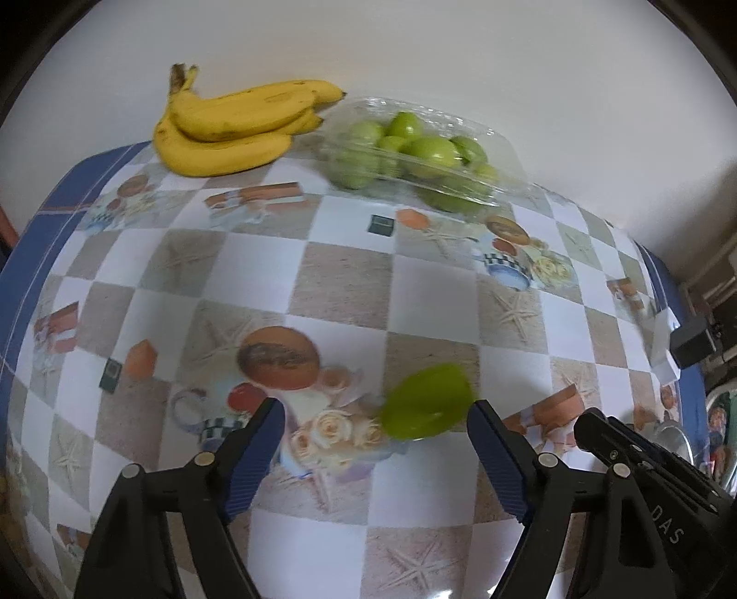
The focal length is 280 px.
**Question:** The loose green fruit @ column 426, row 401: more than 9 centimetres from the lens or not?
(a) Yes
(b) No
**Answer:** a

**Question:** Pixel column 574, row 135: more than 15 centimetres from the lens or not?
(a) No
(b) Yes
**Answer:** b

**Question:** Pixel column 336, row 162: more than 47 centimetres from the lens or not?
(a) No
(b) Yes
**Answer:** a

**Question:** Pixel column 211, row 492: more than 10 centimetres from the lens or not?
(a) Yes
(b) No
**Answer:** b

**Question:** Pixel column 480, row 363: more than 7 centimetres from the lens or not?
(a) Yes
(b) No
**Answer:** a

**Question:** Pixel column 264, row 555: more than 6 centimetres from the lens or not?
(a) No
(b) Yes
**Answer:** b

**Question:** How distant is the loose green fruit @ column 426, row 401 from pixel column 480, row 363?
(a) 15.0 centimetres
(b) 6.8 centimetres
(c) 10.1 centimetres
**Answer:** b

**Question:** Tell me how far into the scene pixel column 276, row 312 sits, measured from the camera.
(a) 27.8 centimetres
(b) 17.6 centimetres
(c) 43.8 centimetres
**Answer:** b

